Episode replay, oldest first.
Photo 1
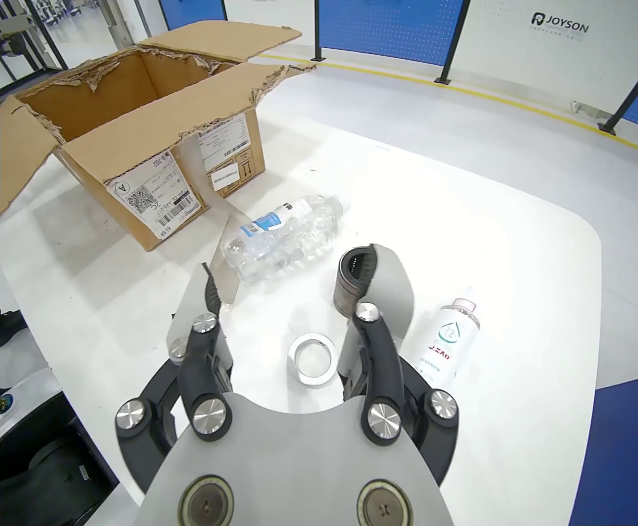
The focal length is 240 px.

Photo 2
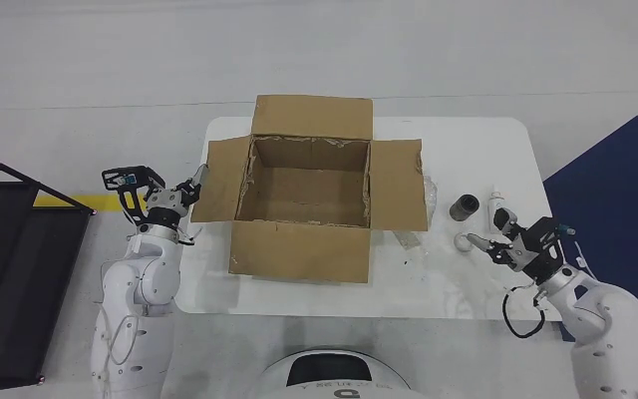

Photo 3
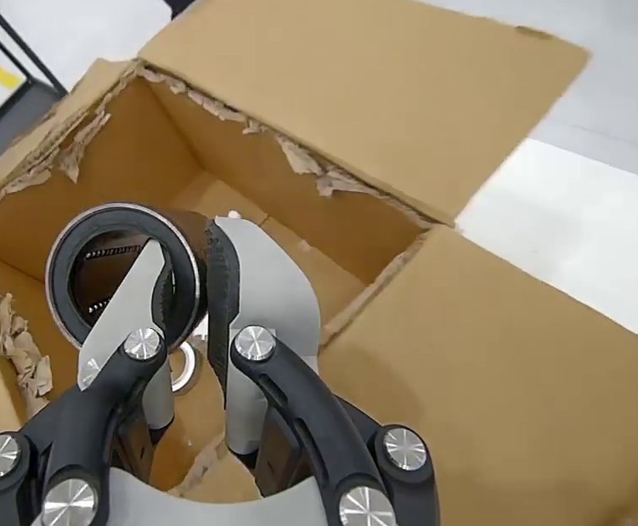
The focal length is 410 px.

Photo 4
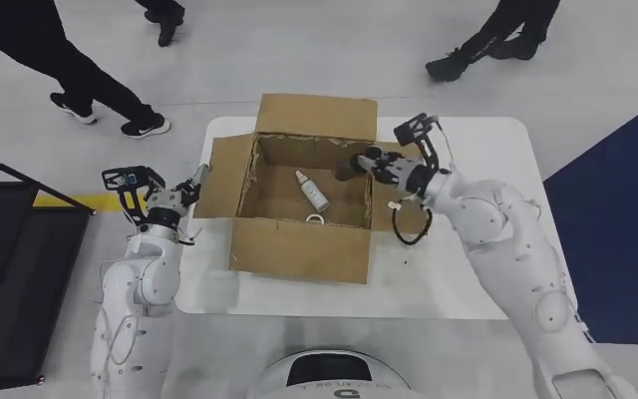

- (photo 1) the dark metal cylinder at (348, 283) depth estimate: 0.223 m
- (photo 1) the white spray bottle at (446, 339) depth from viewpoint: 0.213 m
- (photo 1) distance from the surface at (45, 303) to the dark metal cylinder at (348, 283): 0.388 m
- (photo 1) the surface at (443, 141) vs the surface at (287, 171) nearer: the surface at (287, 171)
